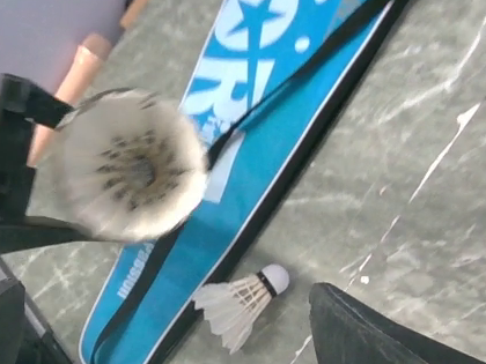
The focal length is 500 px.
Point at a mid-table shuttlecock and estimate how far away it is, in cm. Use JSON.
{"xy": [230, 302], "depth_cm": 43.9}
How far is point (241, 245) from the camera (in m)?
0.50
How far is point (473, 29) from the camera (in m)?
0.45
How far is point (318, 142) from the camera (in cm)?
49.3
